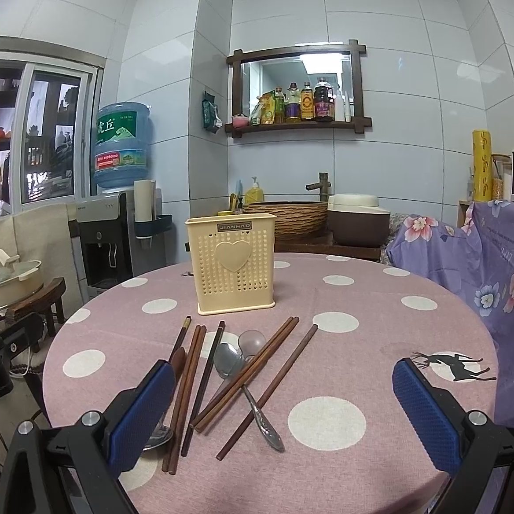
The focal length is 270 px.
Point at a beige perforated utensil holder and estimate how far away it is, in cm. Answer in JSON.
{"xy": [229, 249], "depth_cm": 41.3}
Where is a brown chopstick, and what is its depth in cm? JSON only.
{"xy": [261, 358], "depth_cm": 30.7}
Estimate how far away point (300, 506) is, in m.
0.141
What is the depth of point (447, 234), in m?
0.842
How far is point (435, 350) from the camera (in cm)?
31.5
